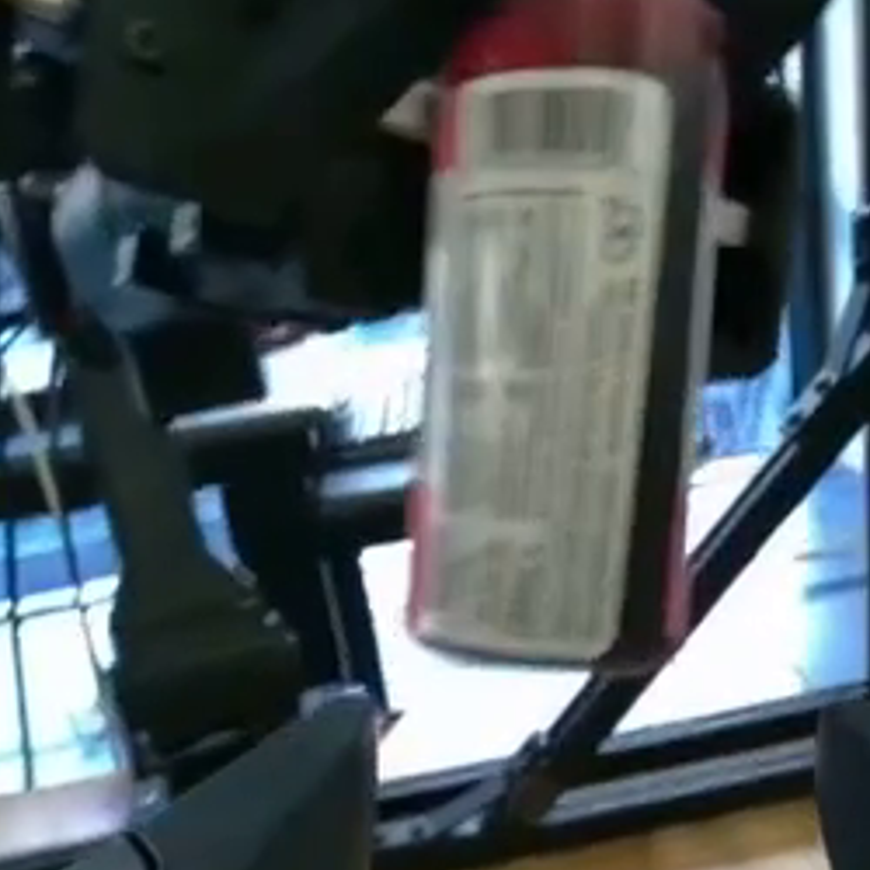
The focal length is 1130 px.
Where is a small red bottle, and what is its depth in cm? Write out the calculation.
Location: (586, 99)
Edges: (429, 275), (710, 295)
Apparent size = √((710 − 429)² + (295 − 275)²) = 282 px
Real size ≈ 3.3 cm
Depth = focal length × real size ÷ apparent size = 1130 × 3.3 ÷ 282 = 13.2 cm
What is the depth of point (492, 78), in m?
0.127
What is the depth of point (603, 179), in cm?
12.4
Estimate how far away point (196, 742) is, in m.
0.519
